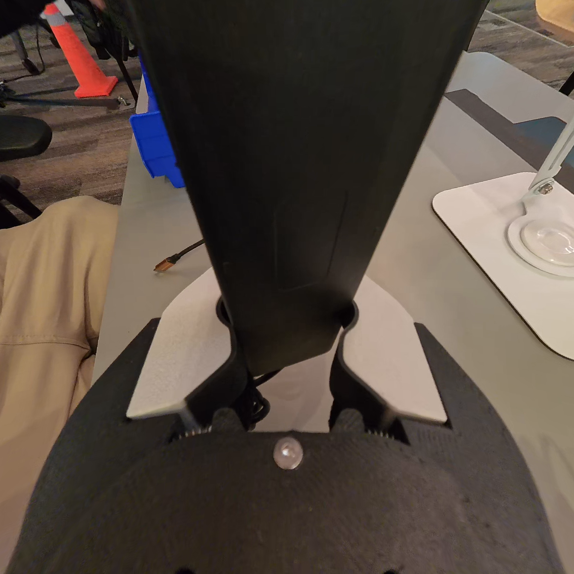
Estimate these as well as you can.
- distant one of the point at [549, 534], the point at [553, 59]: the point at [553, 59]
- the point at [47, 119] camera range: 1945 mm
- the point at [465, 249] range from camera: 275 mm
- the point at [47, 119] / the point at [549, 534] distance: 3081 mm
- the point at [351, 364]–the point at [399, 436] distance: 20 mm
- the point at [506, 117] range from camera: 398 mm
